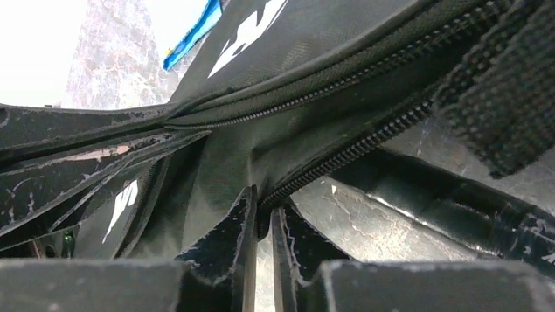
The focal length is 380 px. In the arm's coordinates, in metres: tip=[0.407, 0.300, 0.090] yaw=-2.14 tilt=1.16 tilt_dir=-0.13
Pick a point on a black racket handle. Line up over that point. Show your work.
Black racket handle: pixel (503, 224)
Spot straight below the gripper: (369, 192)
Offset right in the image ≈ 0.075 m
Offset up in the image ≈ -0.009 m
Image right, in the arm's axes = (cos(yaw), sin(yaw)) = (cos(-2.14), sin(-2.14)) = (-0.539, -0.842)
Image up, in the arm's axes = (-sin(yaw), cos(yaw)) = (0.842, -0.539)
Move = offset right · image right + offset up · image up = 0.075 · (-0.539, -0.842) + (-0.009) · (0.842, -0.539) = (-0.048, -0.058) m
Target = tip + move = (0.407, 0.300) + (-0.048, -0.058) = (0.359, 0.242) m
Length of the move = √((-0.048)² + (-0.058)²) = 0.075 m
Lined up before moving (within 0.02 m)? 0.075 ≥ 0.02, so no
